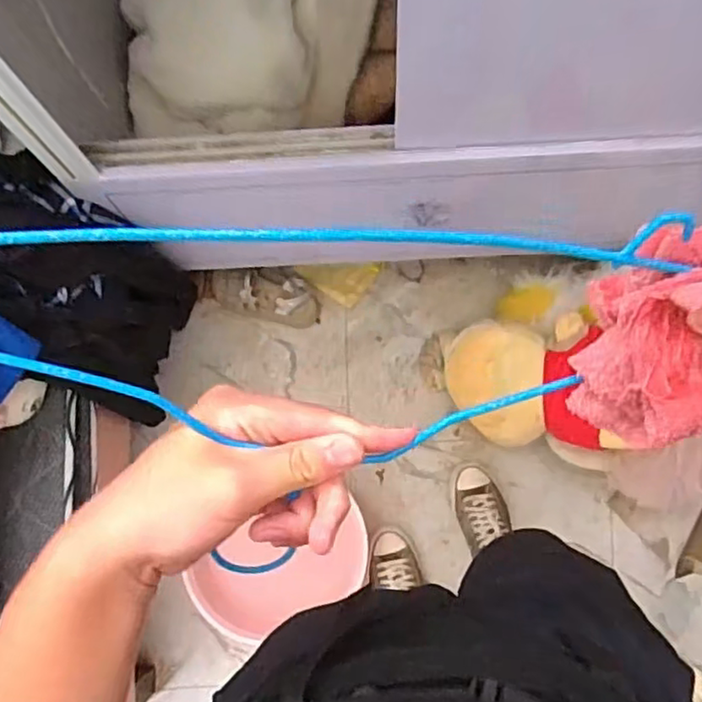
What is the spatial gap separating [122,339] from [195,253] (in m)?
0.333

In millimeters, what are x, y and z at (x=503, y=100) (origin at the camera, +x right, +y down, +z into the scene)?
(319, -522, 1441)

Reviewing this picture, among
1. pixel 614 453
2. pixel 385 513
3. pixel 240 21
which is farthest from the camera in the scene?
pixel 385 513

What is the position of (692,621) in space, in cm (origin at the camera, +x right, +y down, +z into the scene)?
(69.5, 55.2, 131.4)

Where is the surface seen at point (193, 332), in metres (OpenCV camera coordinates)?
(-0.343, -0.037, 1.454)

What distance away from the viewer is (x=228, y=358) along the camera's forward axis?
146.9 centimetres

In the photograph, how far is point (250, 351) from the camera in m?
1.470

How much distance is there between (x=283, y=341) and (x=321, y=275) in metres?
0.166

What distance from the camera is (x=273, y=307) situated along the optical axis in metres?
1.458

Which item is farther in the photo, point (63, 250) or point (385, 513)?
point (385, 513)

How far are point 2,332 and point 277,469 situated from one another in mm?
747

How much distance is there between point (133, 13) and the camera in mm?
1173

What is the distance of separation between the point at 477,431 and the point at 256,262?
1.934ft

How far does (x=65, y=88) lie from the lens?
96.5 cm

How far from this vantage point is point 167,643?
1323 mm

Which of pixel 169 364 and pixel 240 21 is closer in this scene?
pixel 240 21

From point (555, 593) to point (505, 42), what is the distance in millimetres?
1171

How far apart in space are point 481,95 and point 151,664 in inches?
54.17

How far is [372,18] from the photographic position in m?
1.146

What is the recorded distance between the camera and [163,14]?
3.706 ft

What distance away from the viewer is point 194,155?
1.042 m

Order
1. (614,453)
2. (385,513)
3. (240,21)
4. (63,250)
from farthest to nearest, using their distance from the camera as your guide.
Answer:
1. (385,513)
2. (614,453)
3. (240,21)
4. (63,250)

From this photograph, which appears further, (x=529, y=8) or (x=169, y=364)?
(x=169, y=364)
